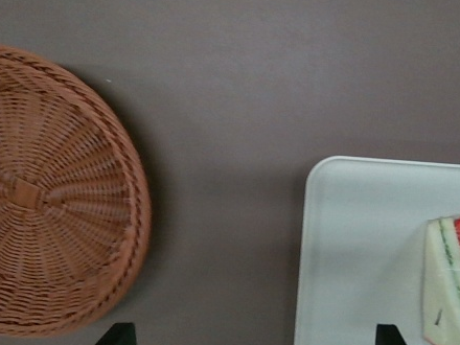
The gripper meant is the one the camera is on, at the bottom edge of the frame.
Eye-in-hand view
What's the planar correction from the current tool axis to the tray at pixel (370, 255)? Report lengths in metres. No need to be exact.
right by 0.10 and down by 0.06
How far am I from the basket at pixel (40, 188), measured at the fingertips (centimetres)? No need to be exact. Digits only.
37
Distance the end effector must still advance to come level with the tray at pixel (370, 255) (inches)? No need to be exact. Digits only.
11
